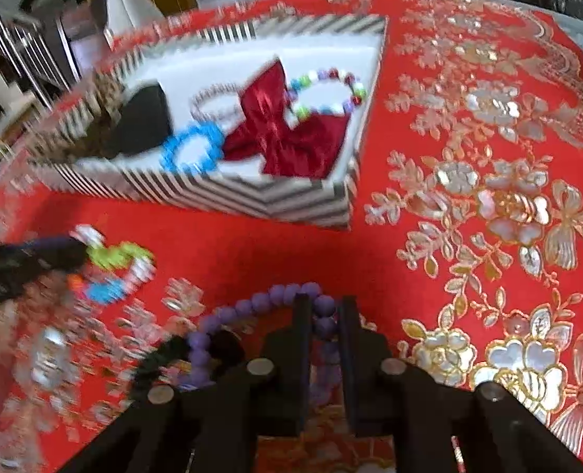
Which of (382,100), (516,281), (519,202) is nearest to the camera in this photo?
(516,281)

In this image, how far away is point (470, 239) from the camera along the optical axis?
0.149 meters

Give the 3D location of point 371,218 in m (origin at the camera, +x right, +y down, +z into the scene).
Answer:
(0.043, -0.009, 0.170)

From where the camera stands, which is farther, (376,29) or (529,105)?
(376,29)

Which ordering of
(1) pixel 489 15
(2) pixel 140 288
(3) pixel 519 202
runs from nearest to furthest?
(3) pixel 519 202, (2) pixel 140 288, (1) pixel 489 15

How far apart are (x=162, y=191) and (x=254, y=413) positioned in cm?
16.0

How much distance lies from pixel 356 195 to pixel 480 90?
157 mm

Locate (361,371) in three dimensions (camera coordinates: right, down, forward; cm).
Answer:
(1.8, 3.7, 8.0)

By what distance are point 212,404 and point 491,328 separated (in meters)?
0.123

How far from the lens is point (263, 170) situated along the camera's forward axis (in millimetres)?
193

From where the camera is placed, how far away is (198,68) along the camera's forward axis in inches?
12.97

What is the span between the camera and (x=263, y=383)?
0.078 m

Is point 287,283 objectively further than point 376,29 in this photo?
No

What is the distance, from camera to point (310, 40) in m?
0.290

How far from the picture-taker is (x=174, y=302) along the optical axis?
169mm

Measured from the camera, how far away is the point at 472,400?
66 mm

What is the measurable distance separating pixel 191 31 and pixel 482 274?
1.848 feet

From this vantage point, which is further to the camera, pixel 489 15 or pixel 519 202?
pixel 489 15

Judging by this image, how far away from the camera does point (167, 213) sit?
0.208 m

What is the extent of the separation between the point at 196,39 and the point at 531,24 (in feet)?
1.512

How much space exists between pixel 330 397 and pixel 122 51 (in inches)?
27.90

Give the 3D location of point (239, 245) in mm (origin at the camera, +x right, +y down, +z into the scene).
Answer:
(-30, 5, 180)

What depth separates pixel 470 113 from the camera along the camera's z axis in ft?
0.658
